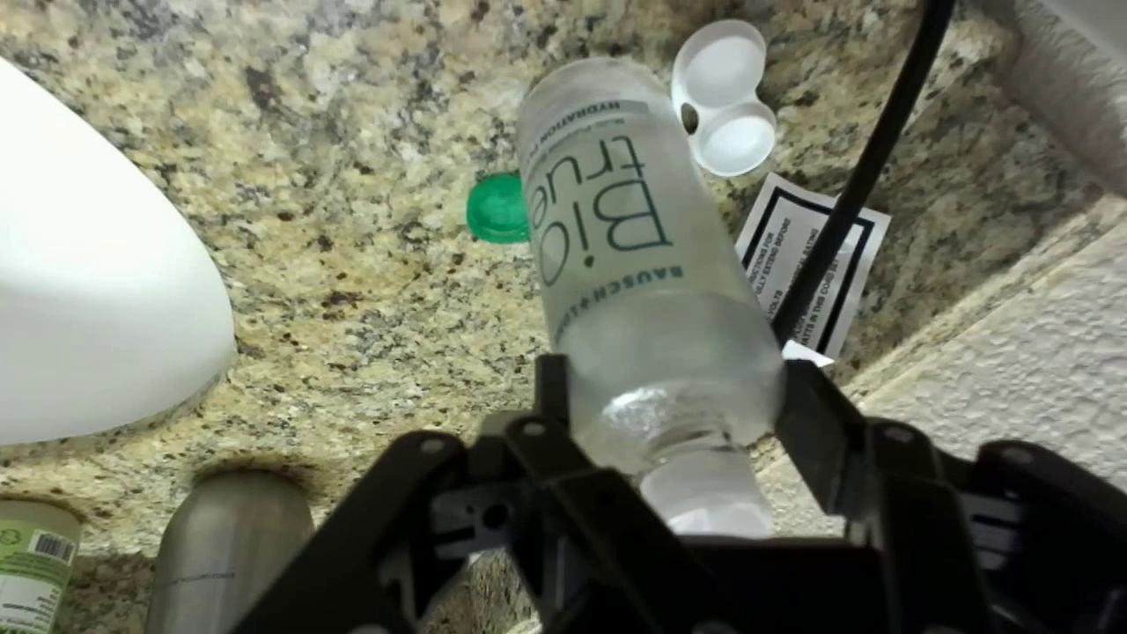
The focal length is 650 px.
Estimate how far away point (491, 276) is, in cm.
31.2
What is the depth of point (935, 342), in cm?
24.1
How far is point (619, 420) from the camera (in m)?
0.148
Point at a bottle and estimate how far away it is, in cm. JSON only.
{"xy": [647, 251], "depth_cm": 16.5}
